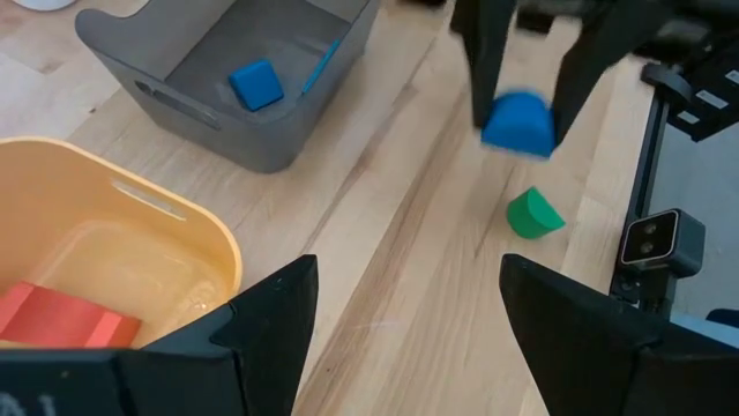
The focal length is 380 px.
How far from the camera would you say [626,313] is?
6.9 centimetres

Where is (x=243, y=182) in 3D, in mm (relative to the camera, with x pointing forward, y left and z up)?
(277, 96, 22)

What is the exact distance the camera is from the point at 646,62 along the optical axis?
0.400m

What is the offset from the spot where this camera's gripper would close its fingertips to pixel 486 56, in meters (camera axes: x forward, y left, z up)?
(0.086, -0.050, 0.101)

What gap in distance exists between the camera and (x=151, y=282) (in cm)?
24.0

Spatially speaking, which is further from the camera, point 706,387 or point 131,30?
point 131,30

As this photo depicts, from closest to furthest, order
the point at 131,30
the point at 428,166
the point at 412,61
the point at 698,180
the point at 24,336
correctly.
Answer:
1. the point at 24,336
2. the point at 131,30
3. the point at 428,166
4. the point at 412,61
5. the point at 698,180

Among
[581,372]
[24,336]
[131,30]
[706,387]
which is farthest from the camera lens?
[131,30]

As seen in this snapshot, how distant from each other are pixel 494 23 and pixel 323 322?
0.677 ft

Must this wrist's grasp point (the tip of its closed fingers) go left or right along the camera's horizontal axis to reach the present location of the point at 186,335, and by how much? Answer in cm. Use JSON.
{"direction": "left", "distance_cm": 4.1}

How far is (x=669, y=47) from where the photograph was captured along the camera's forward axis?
0.720 feet

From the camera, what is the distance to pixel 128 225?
0.807ft

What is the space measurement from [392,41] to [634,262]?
0.922 ft

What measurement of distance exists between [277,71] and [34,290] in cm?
22.5

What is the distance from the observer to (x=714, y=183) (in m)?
1.465

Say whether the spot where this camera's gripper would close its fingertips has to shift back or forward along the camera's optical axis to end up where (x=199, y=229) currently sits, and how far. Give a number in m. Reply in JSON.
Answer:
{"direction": "forward", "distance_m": 0.098}

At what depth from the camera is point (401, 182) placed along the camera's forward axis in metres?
0.302

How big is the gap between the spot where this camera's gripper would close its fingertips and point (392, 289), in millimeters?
164

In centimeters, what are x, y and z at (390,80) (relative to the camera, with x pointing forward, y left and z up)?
(33.6, -1.7, 11.8)

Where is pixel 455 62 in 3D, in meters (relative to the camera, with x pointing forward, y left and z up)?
(0.359, -0.080, 0.143)

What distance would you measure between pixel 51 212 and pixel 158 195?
86mm

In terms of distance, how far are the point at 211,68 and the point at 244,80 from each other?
0.045 metres

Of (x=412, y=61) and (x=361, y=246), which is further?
(x=412, y=61)

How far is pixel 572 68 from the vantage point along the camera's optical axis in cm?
20.1

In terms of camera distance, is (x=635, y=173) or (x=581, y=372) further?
(x=635, y=173)

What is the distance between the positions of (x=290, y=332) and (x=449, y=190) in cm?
24.5

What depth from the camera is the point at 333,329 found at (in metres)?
0.252
